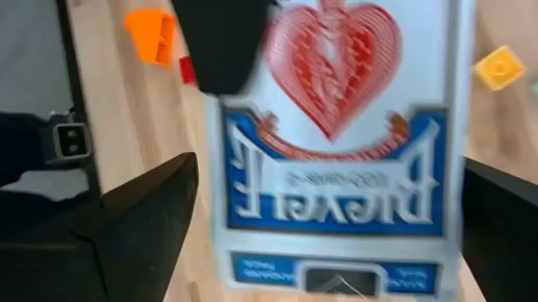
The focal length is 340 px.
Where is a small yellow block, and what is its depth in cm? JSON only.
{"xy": [501, 68], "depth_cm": 32.6}
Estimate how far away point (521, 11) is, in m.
0.341
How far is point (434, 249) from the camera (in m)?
0.082
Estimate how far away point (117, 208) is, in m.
0.069
